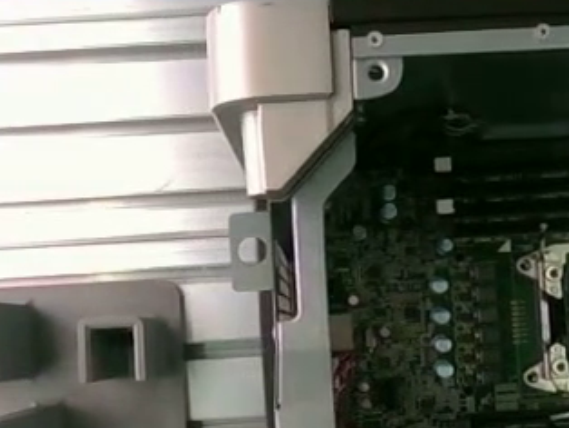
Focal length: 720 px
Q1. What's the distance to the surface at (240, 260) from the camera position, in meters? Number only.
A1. 0.224

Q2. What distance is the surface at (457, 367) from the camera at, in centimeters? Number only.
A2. 34.4

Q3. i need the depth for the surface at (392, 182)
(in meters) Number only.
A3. 0.358

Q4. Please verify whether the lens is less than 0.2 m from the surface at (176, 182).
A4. No

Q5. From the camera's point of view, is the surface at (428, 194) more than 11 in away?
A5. Yes

